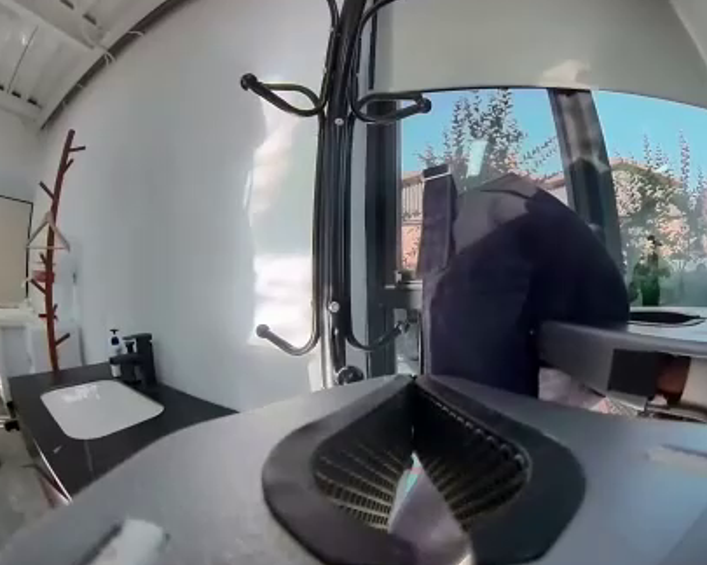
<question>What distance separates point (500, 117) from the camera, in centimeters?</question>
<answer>The depth is 69.2 centimeters.</answer>
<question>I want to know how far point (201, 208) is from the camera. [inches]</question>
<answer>Point (201, 208) sits about 29.0 inches away.</answer>
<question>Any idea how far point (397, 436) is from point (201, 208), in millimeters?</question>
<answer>They're about 839 millimeters apart.</answer>
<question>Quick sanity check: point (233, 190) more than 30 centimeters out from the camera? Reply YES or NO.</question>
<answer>YES.</answer>
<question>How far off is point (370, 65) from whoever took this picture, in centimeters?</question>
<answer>It's about 74.5 centimeters away.</answer>
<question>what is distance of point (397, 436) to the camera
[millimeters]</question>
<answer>Looks like 99 millimeters.</answer>
